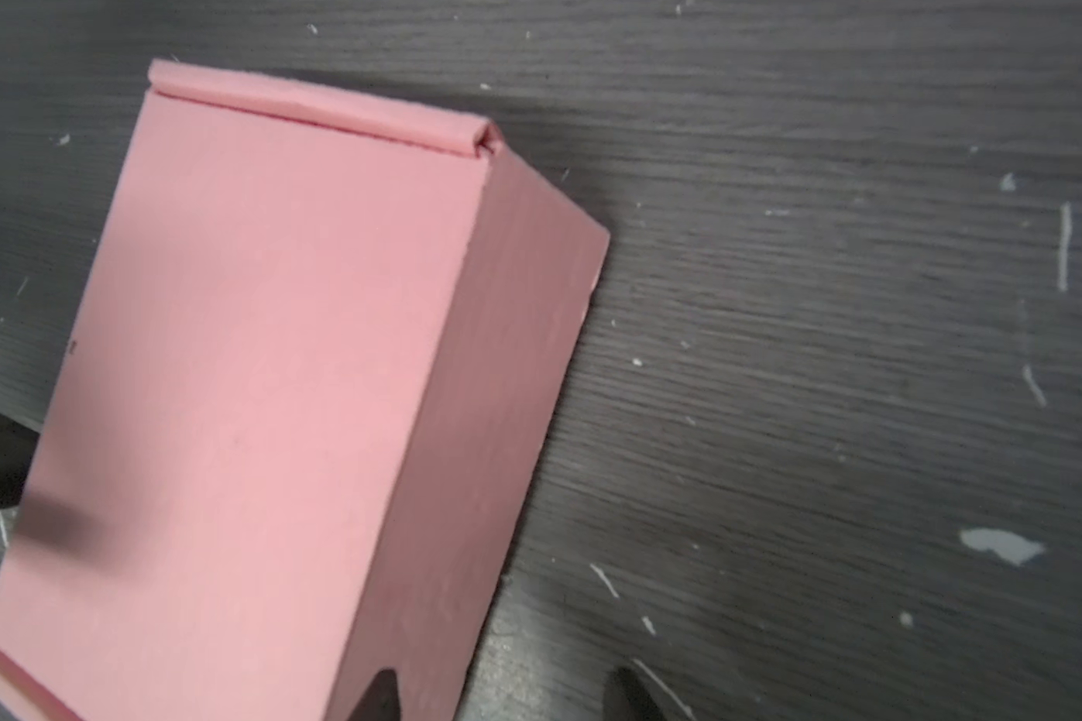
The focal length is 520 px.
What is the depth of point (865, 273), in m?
0.114
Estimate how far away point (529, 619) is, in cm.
13.2
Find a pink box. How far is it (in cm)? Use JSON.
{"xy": [345, 274], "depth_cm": 10.8}
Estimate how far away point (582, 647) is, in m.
0.127
